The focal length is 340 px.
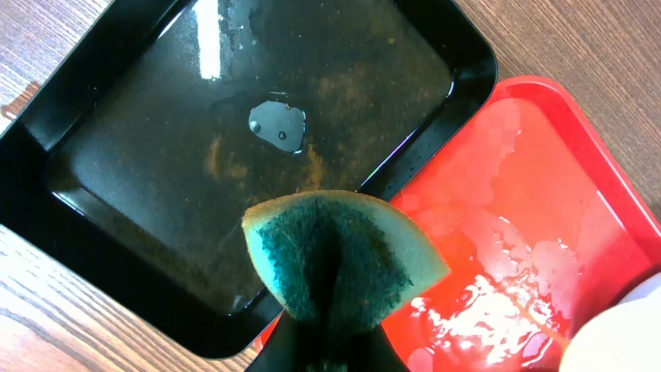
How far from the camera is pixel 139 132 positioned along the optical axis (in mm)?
225

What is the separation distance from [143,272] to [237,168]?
0.327ft

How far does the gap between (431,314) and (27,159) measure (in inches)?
12.22

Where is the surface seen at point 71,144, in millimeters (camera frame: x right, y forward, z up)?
(-173, 221, 29)

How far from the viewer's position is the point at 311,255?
0.226 feet

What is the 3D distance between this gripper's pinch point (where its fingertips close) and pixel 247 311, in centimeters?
18.3

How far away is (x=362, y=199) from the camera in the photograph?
83mm

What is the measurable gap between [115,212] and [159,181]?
0.127ft

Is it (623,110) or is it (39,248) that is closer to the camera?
(39,248)

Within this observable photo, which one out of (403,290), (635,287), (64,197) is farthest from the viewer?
(635,287)

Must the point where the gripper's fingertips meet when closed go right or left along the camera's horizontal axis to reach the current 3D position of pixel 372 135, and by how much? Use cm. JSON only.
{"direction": "right", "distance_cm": 3.1}

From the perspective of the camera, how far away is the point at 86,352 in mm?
257

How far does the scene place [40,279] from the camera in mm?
241

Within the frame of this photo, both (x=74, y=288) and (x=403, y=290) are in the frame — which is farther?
(x=74, y=288)

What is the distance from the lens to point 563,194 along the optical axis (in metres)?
0.272

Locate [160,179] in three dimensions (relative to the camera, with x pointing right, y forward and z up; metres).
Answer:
(-0.119, 0.232, 0.005)

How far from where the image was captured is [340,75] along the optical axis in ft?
0.763

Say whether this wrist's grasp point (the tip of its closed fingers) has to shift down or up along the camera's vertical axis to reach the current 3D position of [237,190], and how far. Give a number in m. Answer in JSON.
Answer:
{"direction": "up", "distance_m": 0.031}

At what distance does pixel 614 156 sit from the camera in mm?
274

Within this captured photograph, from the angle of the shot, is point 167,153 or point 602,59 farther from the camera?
point 602,59

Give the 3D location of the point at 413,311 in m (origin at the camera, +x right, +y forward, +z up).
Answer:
(0.069, 0.278, -0.104)

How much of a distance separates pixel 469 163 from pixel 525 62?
86 millimetres

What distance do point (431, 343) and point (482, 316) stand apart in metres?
0.050

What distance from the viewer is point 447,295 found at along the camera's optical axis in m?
0.278

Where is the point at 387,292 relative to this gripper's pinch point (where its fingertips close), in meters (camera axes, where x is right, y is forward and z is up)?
(0.012, -0.028, 0.012)

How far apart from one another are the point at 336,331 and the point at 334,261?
0.045 feet

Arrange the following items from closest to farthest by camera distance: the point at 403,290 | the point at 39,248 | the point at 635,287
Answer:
the point at 403,290 → the point at 39,248 → the point at 635,287
